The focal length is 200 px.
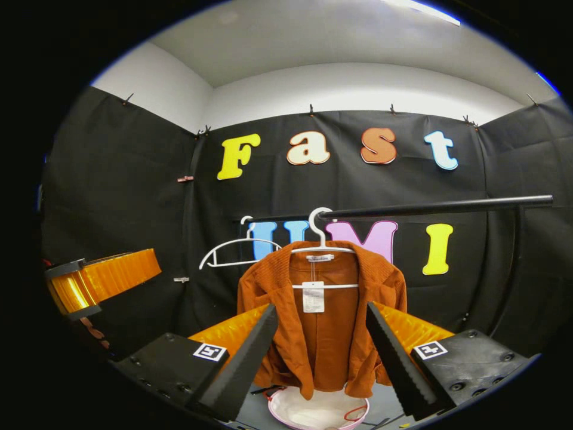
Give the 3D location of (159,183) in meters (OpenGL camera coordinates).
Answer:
(-0.769, 0.215, -0.945)

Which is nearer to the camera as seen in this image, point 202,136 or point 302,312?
point 302,312

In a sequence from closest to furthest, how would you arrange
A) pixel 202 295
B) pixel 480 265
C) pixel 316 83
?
pixel 480 265
pixel 202 295
pixel 316 83

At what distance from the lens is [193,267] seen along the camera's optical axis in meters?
1.06

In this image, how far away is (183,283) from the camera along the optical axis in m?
1.01

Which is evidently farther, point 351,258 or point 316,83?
point 316,83

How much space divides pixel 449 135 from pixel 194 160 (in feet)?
5.39

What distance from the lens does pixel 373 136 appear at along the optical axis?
87.2 cm

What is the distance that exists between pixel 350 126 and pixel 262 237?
2.712ft

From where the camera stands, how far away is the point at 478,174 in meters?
0.64

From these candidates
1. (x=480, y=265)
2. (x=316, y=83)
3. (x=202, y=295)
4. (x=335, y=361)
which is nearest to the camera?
(x=335, y=361)

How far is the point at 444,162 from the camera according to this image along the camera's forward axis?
2.404 feet

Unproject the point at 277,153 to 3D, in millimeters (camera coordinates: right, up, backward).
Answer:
(-57, 386, -1012)

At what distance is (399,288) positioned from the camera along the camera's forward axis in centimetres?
33.7

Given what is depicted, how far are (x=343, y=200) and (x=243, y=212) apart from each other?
52.7cm

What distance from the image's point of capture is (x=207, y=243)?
3.521ft

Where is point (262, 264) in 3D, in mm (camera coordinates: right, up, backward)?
(-52, -117, -393)

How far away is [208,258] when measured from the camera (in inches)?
40.74

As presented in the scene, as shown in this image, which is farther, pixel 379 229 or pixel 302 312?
pixel 379 229

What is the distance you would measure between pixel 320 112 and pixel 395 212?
3.288 ft

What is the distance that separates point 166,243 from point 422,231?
139.0 cm

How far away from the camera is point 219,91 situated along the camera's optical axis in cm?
171.8

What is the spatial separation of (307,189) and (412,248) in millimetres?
616
